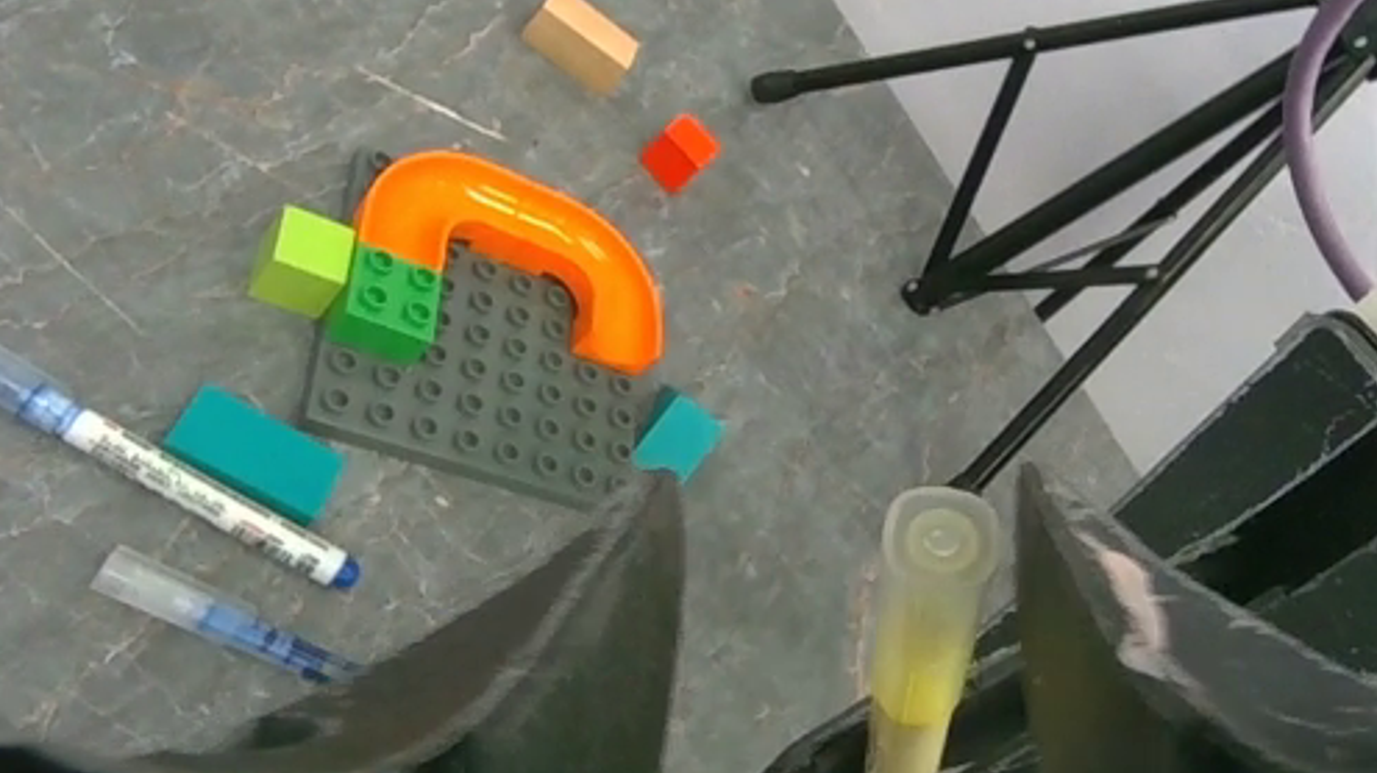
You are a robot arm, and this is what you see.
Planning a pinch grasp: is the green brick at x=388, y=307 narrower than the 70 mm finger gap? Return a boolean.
true
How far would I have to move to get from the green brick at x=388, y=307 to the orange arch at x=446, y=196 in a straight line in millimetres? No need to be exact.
64 mm
